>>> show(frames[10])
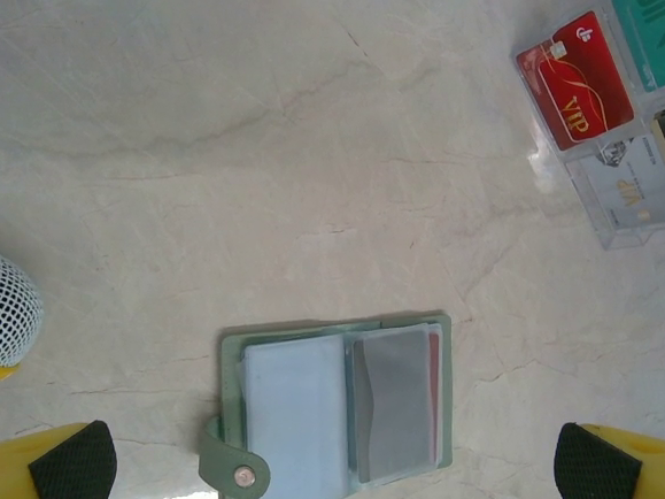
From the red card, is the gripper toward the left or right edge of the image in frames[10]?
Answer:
Left.
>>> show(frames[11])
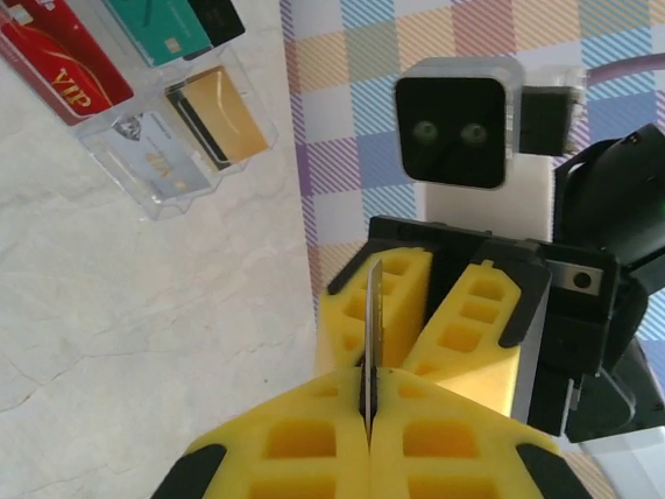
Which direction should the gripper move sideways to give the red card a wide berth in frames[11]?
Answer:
Right.
